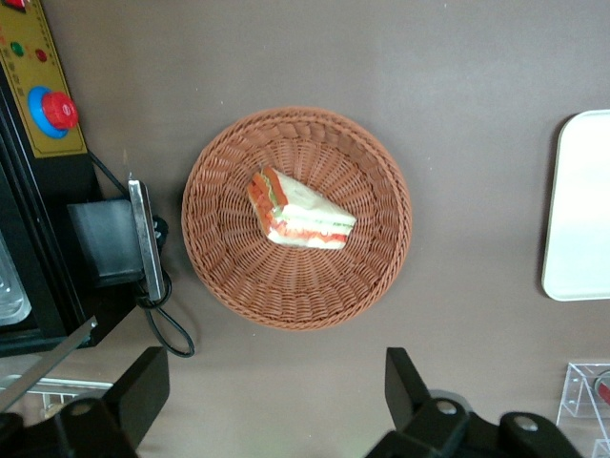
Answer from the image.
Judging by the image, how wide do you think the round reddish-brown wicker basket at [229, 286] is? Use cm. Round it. 29
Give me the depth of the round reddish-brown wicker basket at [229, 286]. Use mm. 519
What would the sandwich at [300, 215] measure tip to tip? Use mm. 150
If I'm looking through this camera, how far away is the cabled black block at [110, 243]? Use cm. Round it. 48
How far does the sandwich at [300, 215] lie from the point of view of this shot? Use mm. 401
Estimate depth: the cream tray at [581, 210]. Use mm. 512
